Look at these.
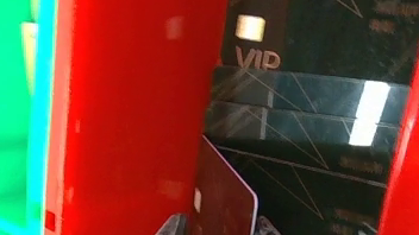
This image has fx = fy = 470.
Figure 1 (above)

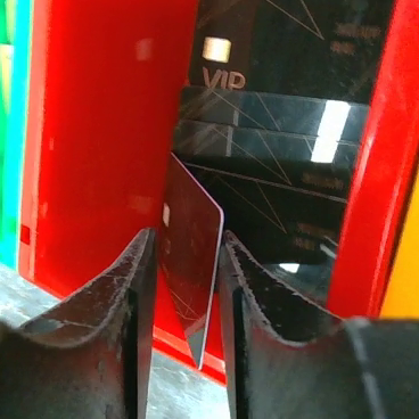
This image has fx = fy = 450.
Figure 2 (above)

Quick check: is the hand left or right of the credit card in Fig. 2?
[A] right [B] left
[B]
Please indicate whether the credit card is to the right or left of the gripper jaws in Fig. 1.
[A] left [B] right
[B]
